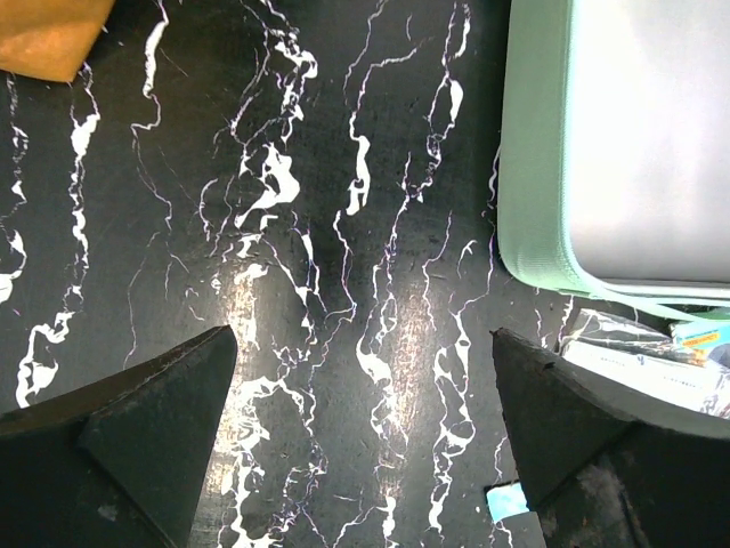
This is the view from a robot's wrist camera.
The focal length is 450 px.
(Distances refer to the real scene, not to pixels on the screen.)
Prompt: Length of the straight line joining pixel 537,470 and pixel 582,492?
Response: 2 cm

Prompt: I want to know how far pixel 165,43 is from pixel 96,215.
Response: 12 cm

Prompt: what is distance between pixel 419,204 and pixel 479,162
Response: 5 cm

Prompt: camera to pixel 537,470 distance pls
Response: 11 cm

